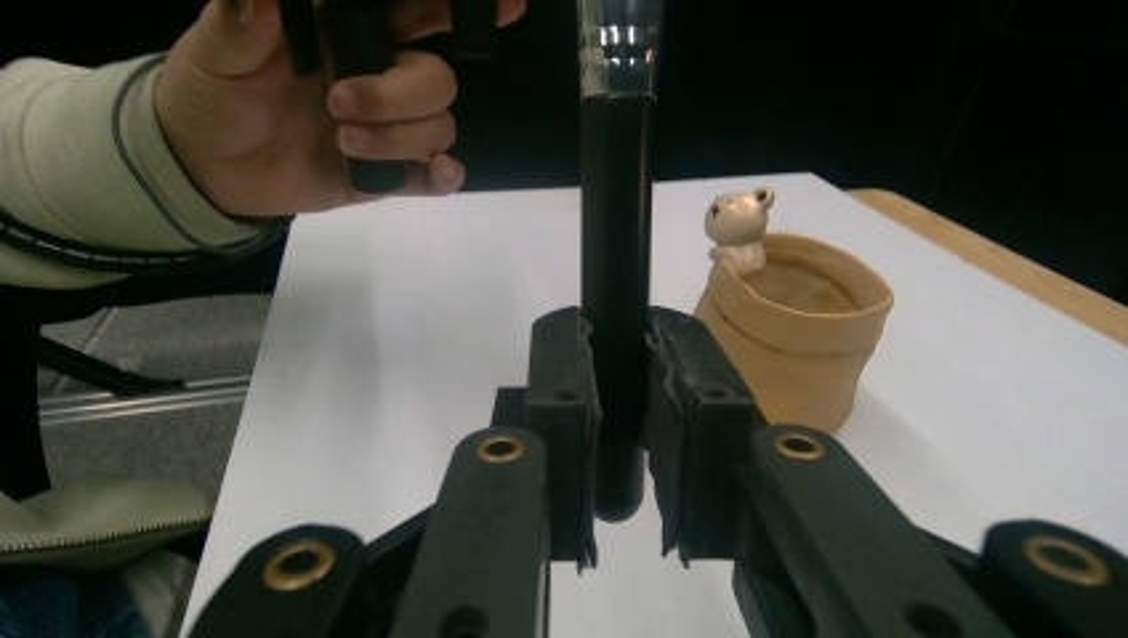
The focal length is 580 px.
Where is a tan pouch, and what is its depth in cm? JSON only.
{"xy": [794, 320], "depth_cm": 22.4}
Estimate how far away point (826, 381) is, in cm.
23.9
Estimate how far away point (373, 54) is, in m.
0.22
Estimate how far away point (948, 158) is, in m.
1.30
